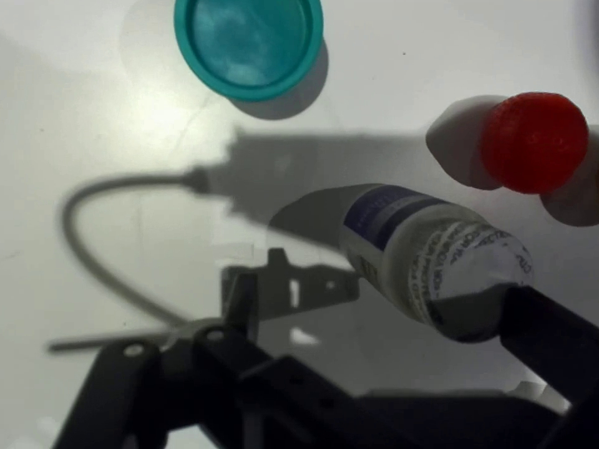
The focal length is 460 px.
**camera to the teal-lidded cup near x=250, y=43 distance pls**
16.0 centimetres

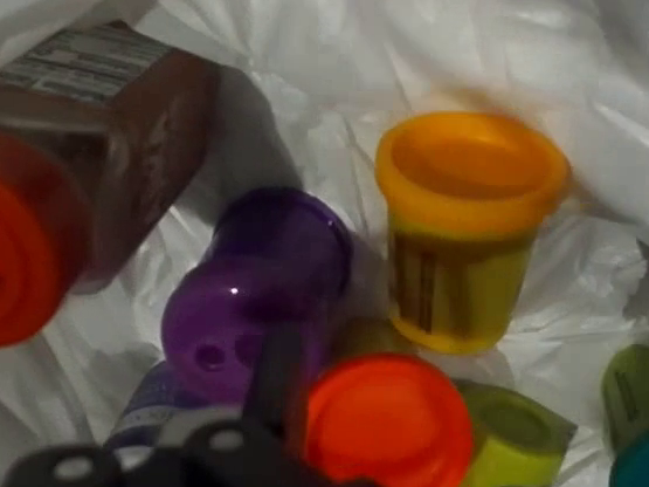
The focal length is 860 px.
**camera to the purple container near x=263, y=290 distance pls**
22.6 centimetres

